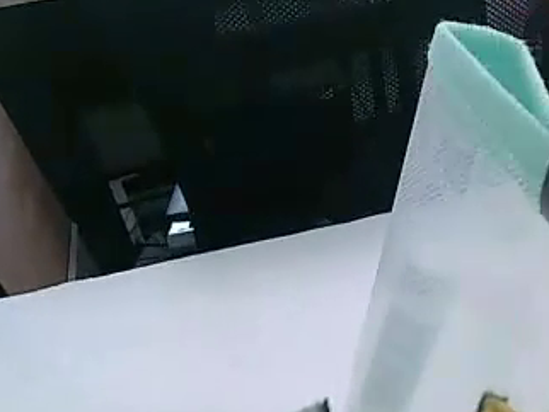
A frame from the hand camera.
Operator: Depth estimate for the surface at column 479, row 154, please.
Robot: about 18.9 cm
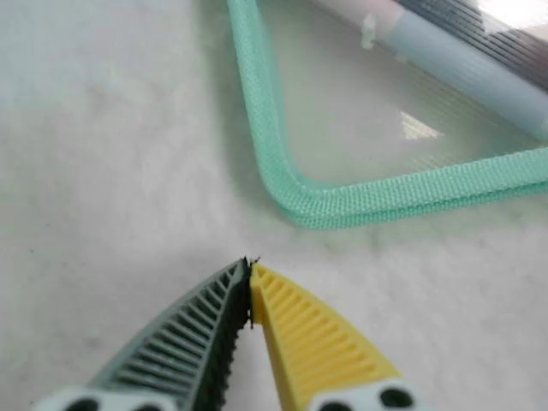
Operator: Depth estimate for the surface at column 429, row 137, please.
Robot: about 14.4 cm
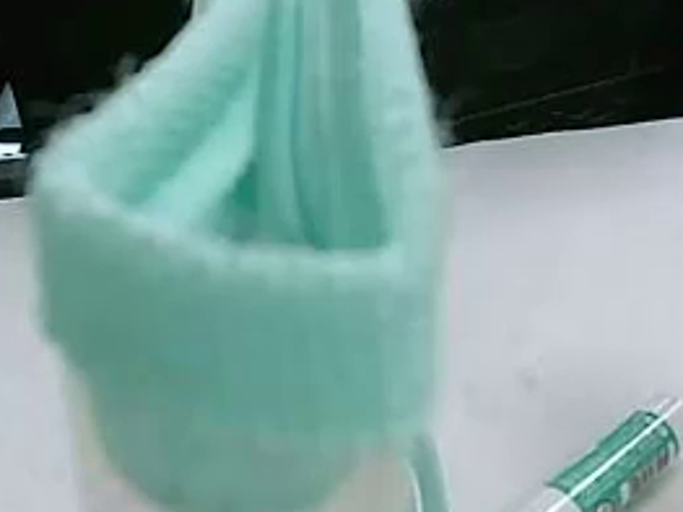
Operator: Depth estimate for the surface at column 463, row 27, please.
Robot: about 67.7 cm
